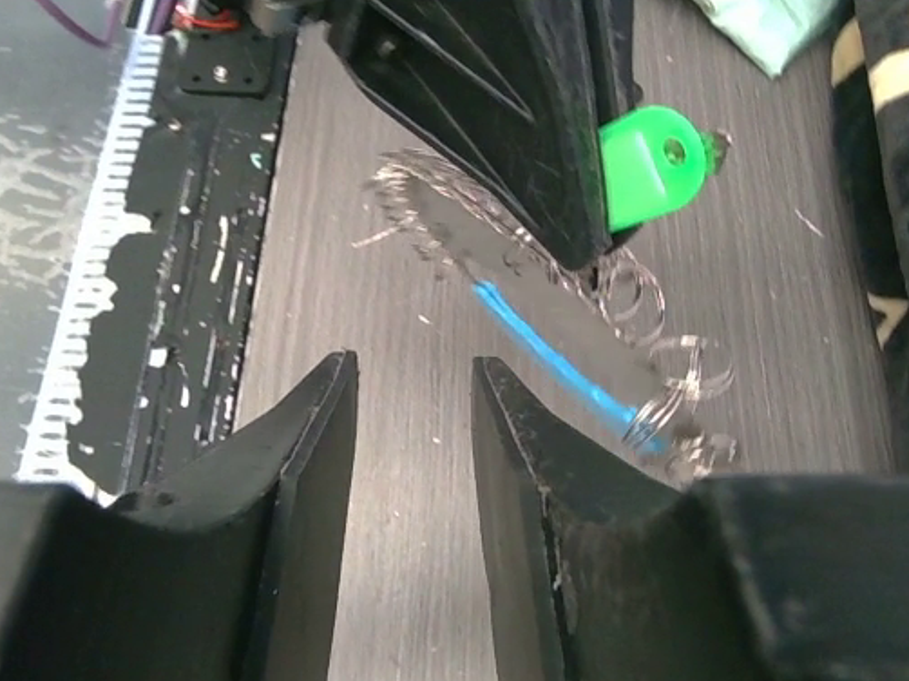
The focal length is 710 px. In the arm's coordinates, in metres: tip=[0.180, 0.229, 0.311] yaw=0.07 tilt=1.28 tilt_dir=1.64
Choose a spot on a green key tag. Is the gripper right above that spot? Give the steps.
Green key tag: pixel (656, 158)
Where the gripper would land: (416, 515)
Gap right in the image ≈ 0.051 m
Gap up in the image ≈ 0.040 m
Image right, in the arm's axes = (cos(yaw), sin(yaw)) = (cos(0.07), sin(0.07)) = (0.998, 0.070)
Image up, in the arm's axes = (-sin(yaw), cos(yaw)) = (-0.070, 0.998)
Move = gap right * image right + gap up * image up = 0.051 * (0.998, 0.070) + 0.040 * (-0.070, 0.998) = (0.048, 0.043) m
New position = tip + move = (0.180, 0.229) + (0.048, 0.043) = (0.228, 0.272) m
Length of the move = sqrt(0.048^2 + 0.043^2) = 0.064 m
Lined up (within 0.02 m)? 0.064 >= 0.02, so no
